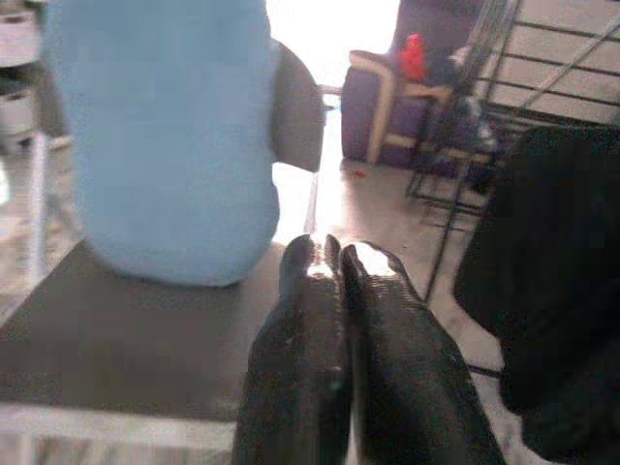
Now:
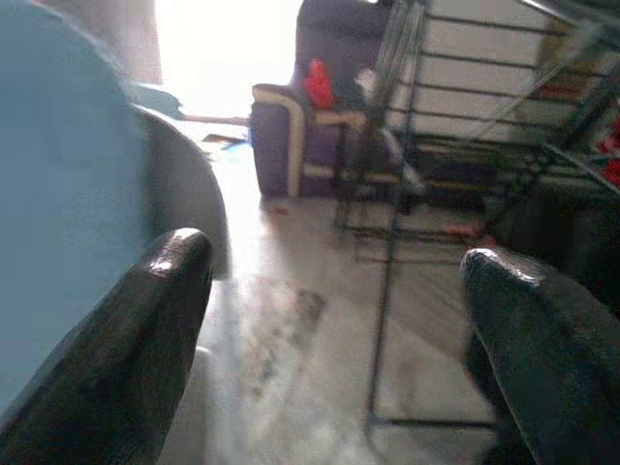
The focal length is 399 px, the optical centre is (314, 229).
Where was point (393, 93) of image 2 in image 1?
[482, 64]
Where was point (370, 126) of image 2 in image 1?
[455, 96]
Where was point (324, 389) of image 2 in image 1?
hidden
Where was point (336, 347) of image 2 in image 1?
hidden
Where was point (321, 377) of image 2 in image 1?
hidden
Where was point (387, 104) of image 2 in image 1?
[474, 75]
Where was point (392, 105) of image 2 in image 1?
[480, 75]
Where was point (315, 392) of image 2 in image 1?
hidden
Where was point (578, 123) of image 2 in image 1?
out of view
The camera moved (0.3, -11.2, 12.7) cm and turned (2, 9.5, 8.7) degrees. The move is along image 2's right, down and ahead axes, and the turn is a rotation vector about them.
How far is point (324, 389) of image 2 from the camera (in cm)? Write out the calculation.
Match in image 1: hidden, so can't triangulate
Depth by eye: about 97.9 cm
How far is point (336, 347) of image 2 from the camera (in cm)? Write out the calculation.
Match in image 1: hidden, so can't triangulate
Depth by eye: about 109.1 cm
